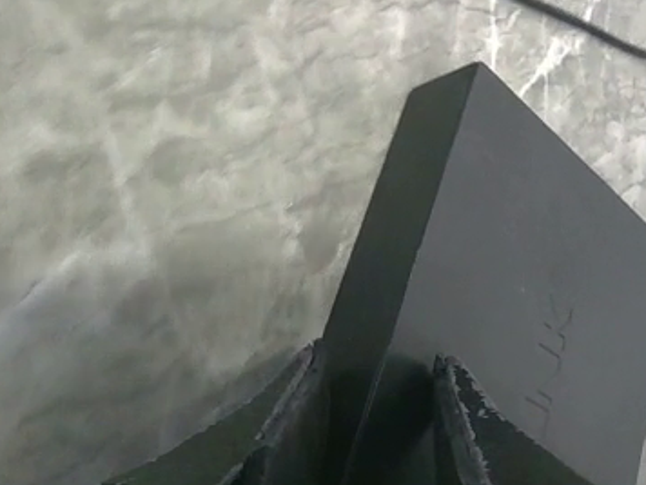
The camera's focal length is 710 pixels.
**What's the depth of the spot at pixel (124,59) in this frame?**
I'd estimate 14.6 cm.

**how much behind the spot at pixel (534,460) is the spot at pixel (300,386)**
Something like 3.5 cm.

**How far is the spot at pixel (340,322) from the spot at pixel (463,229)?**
Straight line: 3.5 cm.

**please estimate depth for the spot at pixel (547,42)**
Around 22.9 cm.

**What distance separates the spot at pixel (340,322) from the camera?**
Maybe 15.9 cm.

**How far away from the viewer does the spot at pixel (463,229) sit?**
Around 15.9 cm.

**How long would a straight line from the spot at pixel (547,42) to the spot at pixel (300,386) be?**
Best guess: 16.0 cm.

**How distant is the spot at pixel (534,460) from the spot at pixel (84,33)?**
About 11.3 cm, straight-line.

